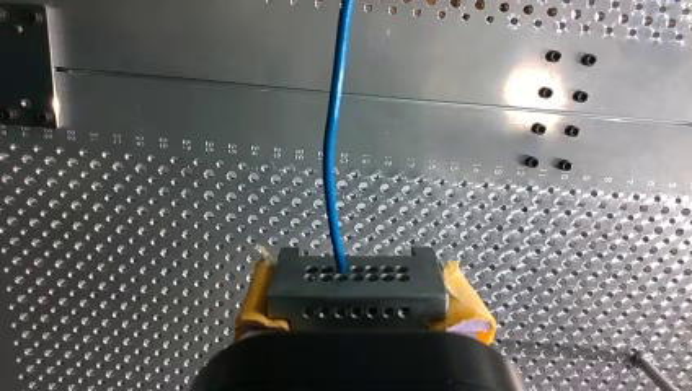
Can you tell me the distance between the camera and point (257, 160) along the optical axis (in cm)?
44.0

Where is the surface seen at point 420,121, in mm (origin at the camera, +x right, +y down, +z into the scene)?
(63, -77, 430)

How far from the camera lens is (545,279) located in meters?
0.477

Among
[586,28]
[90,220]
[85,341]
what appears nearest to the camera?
[586,28]

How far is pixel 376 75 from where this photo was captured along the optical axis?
0.418 metres

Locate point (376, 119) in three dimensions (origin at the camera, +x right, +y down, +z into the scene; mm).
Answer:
(24, -78, 429)

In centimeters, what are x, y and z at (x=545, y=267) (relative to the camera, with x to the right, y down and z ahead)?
(19.0, 5.7, 47.4)

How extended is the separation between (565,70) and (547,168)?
0.279ft

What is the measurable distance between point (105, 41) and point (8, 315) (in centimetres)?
28.8

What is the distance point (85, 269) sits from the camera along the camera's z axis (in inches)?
18.52

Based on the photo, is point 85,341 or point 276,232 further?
point 85,341

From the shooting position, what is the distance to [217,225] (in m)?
0.459

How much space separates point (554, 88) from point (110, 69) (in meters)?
0.377

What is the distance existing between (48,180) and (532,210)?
442 millimetres

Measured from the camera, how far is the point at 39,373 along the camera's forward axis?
0.505m

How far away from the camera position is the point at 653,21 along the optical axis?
1.331ft

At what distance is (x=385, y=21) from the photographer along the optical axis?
40.5cm

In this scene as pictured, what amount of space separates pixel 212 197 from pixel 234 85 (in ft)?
0.340

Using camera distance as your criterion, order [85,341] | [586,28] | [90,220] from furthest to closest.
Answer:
1. [85,341]
2. [90,220]
3. [586,28]

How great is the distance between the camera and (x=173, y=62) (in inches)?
16.28

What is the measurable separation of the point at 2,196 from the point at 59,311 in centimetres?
12.2

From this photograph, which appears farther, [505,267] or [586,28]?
[505,267]
